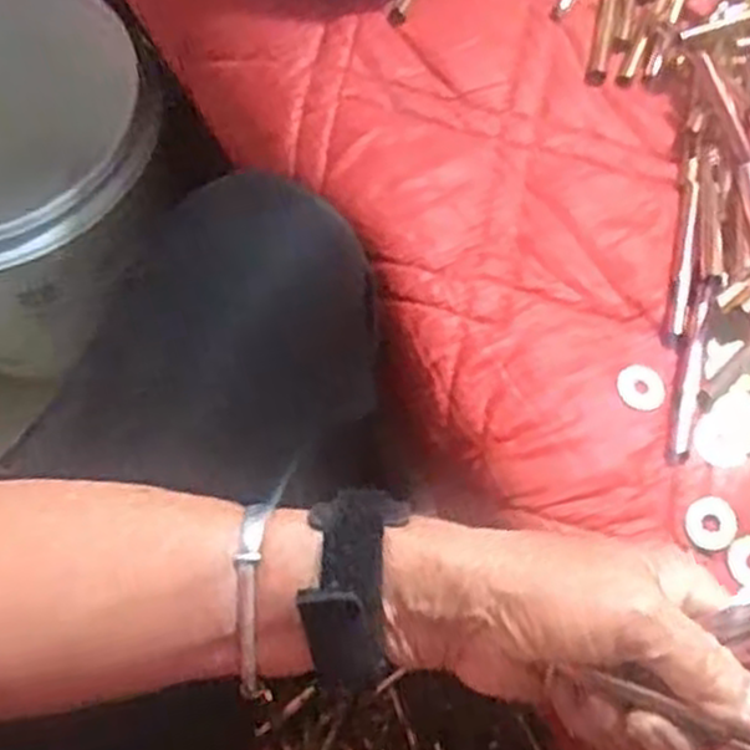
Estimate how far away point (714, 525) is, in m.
0.423
